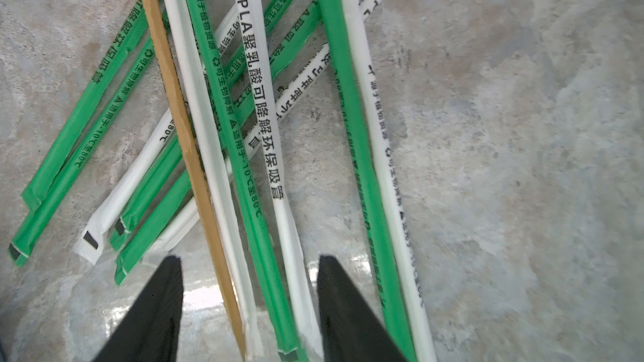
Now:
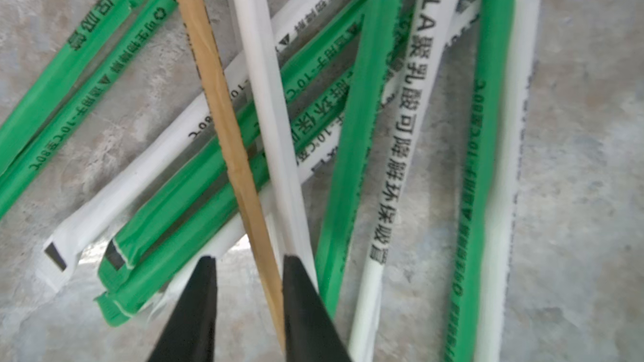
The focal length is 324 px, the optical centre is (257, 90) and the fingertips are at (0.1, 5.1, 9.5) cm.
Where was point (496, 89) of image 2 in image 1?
[349, 75]
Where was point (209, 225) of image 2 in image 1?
[180, 194]
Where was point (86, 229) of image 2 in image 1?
[108, 213]
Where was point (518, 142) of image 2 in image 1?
[375, 111]
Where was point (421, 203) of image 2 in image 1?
[346, 165]
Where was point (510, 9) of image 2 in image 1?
[343, 24]
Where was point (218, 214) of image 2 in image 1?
[185, 186]
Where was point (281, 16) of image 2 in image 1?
[215, 39]
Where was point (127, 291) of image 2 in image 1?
[128, 250]
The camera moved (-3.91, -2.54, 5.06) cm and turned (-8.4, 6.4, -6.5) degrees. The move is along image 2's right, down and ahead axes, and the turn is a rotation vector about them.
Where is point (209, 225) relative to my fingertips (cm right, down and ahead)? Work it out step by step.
Match in image 1: (180, 194)
Lens distortion: small
Corrected for the turn = (180, 194) rotated by (8.4, -6.4, 6.5) degrees = (135, 135)
Disparity in y = 135 - 225 = -90 px
Pixels from centre = 135 - 90 = 45 px
Depth = (focal length * move down - pixels from centre * move ahead) / disparity = (324 * (-2.54) - 45 * 5.06) / (-90) = (-822.96 - 227.7) / (-90) = -1050.66 / (-90) = 11.7 cm
Right of the camera ~ -1.7 cm
Down from the camera ~ 4.6 cm
Offset = (right, down, depth) - fingertips = (-1.7, 4.6, 11.7) - (0.1, 5.1, 9.5) = (-1.8, -0.5, 2.2) cm
If I closed now, would that point be between the fingertips? no
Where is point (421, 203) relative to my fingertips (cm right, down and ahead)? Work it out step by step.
Match in image 1: (346, 165)
Lens distortion: small
Corrected for the turn = (346, 165) rotated by (8.4, -6.4, 6.5) degrees = (301, 122)
Disparity in x = 301 - 421 = -120 px
Pixels from centre = 301 - 257 = 44 px
Depth = (focal length * move right - pixels from centre * move ahead) / disparity = (324 * (-3.91) - 44 * 5.06) / (-120) = (-1266.84 - 222.64) / (-120) = -1489.48 / (-120) = 12.4 cm
Right of the camera ~ 6.3 cm
Down from the camera ~ 4.1 cm
Offset = (right, down, depth) - fingertips = (6.3, 4.1, 12.4) - (0.1, 5.1, 9.5) = (6.2, -1.0, 2.9) cm
If I closed now, would that point be between the fingertips? no
